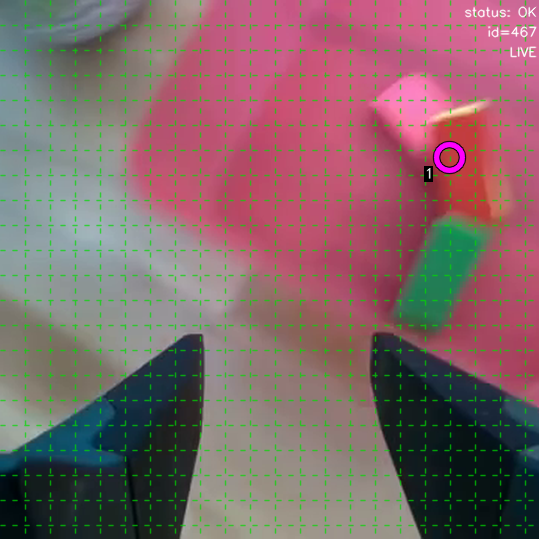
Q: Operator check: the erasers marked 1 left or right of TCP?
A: right
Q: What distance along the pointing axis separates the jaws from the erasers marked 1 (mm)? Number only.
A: 95
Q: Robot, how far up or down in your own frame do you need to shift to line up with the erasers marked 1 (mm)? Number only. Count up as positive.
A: 31
